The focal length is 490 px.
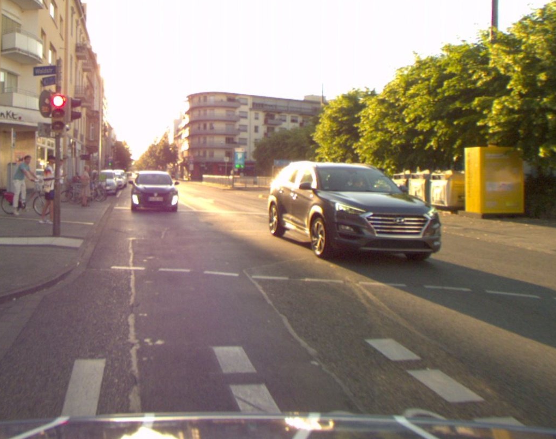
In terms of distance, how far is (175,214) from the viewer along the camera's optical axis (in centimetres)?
1709

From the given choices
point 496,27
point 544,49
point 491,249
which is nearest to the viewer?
point 491,249

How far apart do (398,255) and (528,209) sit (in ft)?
40.5

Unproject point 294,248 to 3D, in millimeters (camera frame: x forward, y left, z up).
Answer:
(10513, -178, -572)

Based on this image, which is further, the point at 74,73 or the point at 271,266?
the point at 74,73

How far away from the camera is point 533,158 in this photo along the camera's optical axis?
59.7 ft

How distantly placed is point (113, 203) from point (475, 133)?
49.1 ft

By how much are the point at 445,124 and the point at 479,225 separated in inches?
207

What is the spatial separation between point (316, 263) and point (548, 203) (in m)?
12.4

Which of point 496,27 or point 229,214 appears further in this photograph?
point 496,27

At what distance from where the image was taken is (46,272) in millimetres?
7100

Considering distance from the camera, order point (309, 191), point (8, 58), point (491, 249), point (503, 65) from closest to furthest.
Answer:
1. point (309, 191)
2. point (491, 249)
3. point (503, 65)
4. point (8, 58)

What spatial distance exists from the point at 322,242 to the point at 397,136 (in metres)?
18.7

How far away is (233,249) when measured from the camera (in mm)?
9979

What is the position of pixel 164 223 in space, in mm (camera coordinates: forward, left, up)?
(14103, 3460, -139)

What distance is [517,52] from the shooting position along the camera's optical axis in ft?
60.4

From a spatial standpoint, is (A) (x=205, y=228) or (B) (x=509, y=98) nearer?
(A) (x=205, y=228)

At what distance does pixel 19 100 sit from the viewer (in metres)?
21.9

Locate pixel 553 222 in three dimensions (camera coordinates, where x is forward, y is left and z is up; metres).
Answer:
(18.60, -8.28, 0.02)

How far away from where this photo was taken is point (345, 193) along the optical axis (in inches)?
344

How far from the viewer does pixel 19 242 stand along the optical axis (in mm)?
9488

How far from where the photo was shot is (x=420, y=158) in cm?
2492

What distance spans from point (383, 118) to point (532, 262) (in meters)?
16.9
